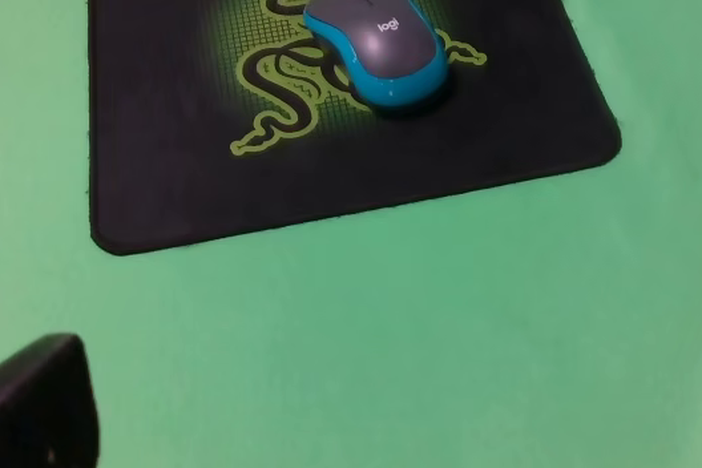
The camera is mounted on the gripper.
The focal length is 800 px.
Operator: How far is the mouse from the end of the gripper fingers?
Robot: 311mm
